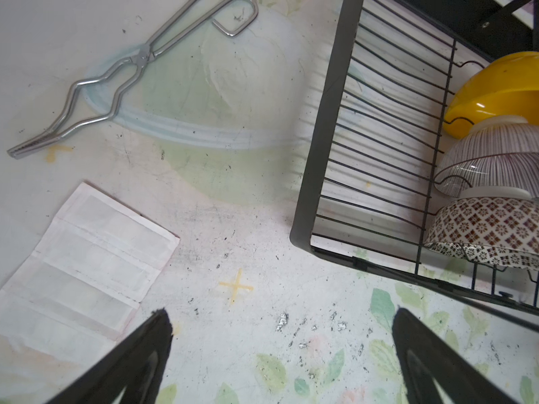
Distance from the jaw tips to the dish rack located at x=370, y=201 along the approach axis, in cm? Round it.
17 cm
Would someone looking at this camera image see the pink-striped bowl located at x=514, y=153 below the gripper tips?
no
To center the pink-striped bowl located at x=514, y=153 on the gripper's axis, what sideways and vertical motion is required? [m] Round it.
right: 0.17 m, then up: 0.04 m
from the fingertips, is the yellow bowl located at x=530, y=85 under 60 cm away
yes
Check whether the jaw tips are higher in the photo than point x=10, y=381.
yes
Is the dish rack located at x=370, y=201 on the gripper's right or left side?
right
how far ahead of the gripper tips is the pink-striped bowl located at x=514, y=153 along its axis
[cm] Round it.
10 cm
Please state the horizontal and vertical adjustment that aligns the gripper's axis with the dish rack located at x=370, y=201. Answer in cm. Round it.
right: 10 cm, then down: 4 cm
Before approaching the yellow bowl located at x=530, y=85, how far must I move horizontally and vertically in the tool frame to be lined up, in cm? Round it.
right: 18 cm, then up: 8 cm
